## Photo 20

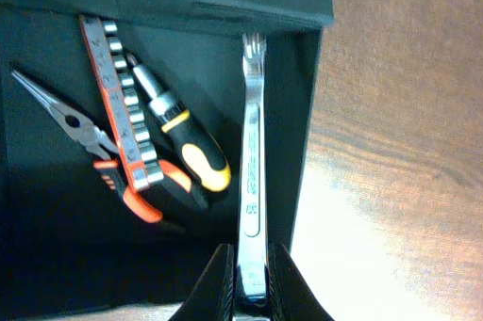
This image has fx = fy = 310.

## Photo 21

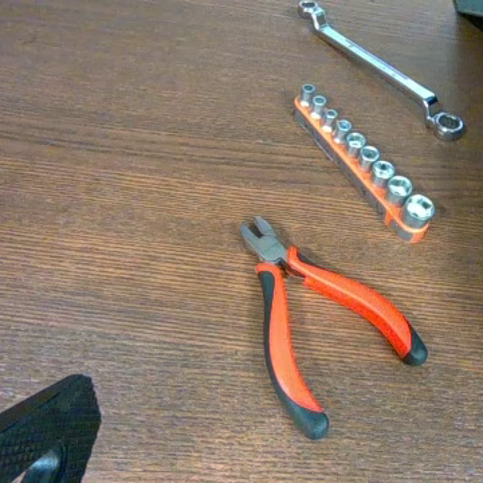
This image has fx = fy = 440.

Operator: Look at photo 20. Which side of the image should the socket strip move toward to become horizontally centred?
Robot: right
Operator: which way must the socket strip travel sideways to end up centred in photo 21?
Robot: left
